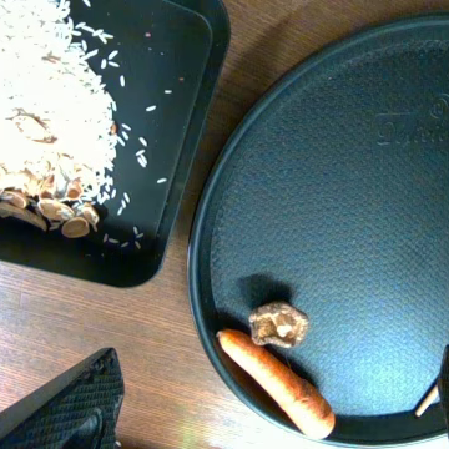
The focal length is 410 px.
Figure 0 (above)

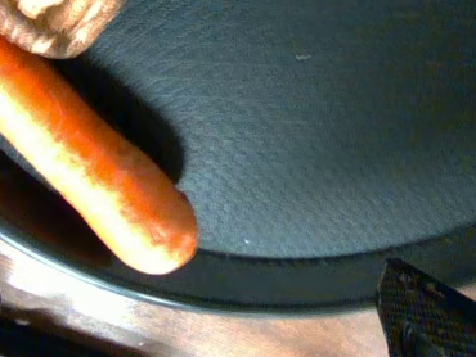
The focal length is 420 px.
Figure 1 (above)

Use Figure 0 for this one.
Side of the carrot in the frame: right.
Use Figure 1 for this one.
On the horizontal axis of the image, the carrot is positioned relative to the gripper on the left.
